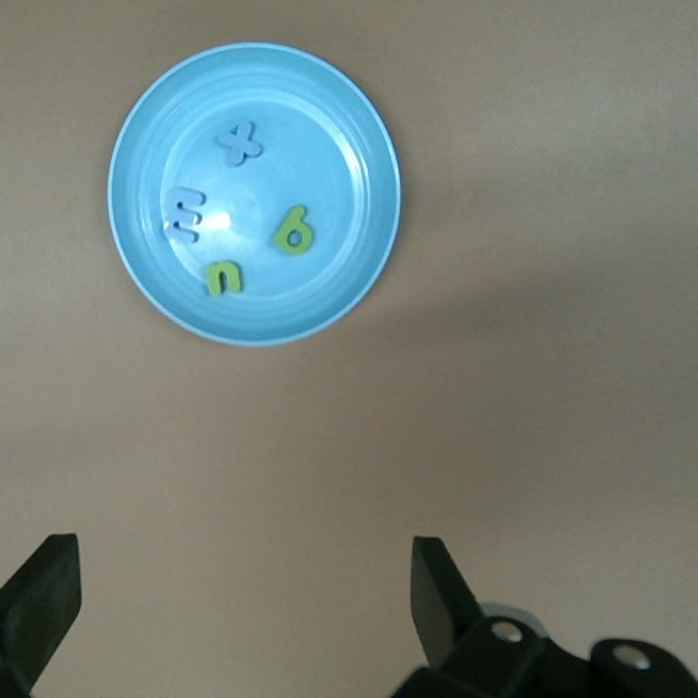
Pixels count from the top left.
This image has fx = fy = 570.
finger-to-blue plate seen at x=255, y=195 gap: 30 centimetres
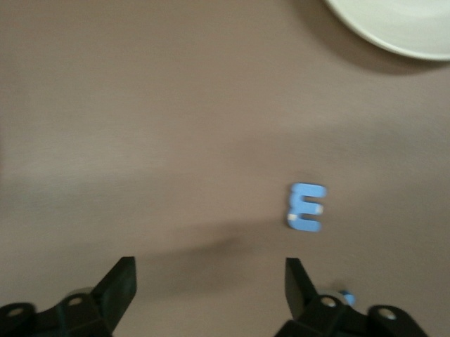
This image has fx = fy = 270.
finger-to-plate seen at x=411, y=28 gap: 23 centimetres
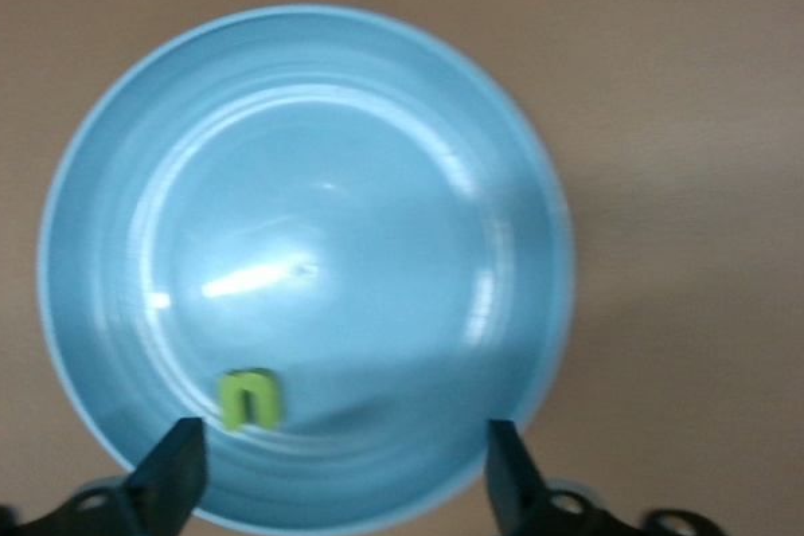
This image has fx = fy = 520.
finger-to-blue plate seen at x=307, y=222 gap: 9 centimetres
